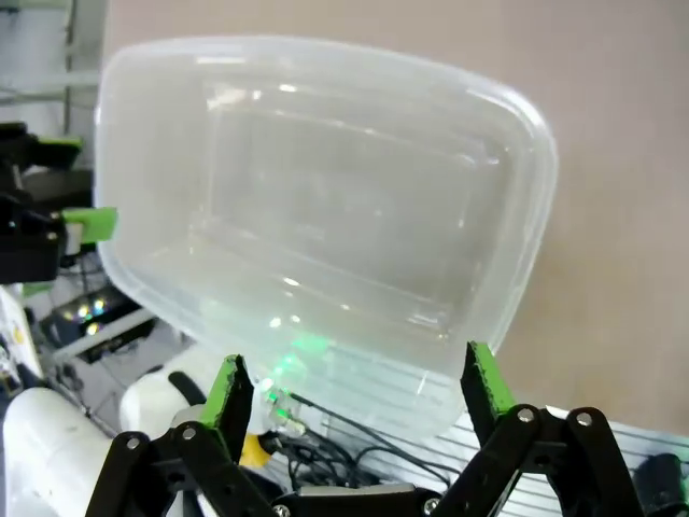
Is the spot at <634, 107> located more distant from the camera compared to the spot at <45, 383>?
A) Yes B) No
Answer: B) No
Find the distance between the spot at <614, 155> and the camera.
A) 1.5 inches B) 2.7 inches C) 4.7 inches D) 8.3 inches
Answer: D) 8.3 inches
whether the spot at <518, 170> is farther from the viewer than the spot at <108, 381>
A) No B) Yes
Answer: A) No
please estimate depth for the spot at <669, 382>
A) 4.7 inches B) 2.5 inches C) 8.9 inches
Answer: C) 8.9 inches
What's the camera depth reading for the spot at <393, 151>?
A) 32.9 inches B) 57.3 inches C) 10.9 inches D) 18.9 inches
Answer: C) 10.9 inches
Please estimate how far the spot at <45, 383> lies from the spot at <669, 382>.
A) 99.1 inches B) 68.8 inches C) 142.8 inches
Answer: B) 68.8 inches
